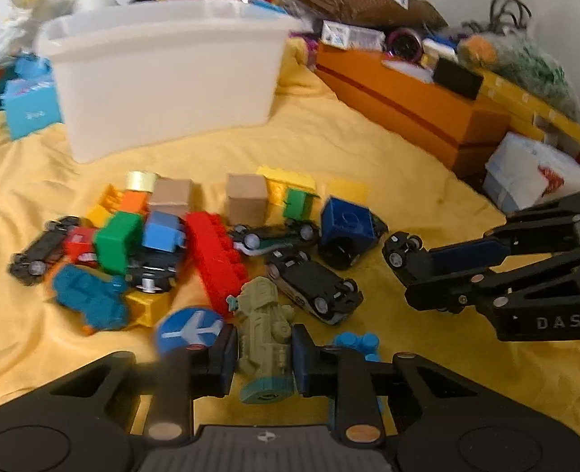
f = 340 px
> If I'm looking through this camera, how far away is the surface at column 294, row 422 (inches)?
about 5.7 inches
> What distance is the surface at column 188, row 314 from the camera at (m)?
about 0.174 meters
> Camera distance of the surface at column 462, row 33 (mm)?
about 473 millimeters
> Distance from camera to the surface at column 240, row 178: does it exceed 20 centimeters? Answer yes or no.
yes
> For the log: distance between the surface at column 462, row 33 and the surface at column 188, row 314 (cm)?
about 63.6 centimeters
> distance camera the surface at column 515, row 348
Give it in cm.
about 18.7 centimeters
